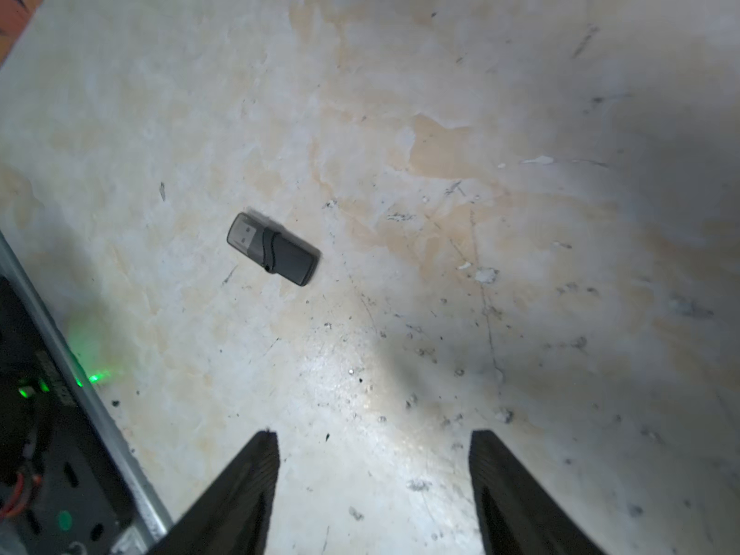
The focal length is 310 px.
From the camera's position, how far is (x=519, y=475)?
7.5cm

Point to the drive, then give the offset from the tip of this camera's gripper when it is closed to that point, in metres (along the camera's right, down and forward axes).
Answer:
[274, 249], offset (-0.050, -0.063, 0.070)

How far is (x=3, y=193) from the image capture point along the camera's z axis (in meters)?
0.231

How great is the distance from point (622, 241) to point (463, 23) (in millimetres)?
122

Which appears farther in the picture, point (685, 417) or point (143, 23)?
point (143, 23)

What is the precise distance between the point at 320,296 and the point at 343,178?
59 mm

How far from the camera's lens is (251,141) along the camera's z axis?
0.590 ft

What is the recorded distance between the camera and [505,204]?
0.145 metres

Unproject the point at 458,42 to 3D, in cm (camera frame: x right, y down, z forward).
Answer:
(4.4, -10.9, 15.4)

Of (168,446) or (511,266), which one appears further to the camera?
(168,446)

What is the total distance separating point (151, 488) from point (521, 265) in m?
0.236

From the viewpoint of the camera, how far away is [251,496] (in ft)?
0.252

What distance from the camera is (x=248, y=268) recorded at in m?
0.176

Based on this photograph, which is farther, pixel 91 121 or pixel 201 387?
pixel 91 121

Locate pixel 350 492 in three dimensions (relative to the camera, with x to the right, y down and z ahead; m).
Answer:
(-0.010, 0.099, 0.155)

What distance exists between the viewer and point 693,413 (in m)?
0.125

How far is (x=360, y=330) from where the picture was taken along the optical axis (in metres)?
0.158

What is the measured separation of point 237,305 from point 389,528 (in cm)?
13.1
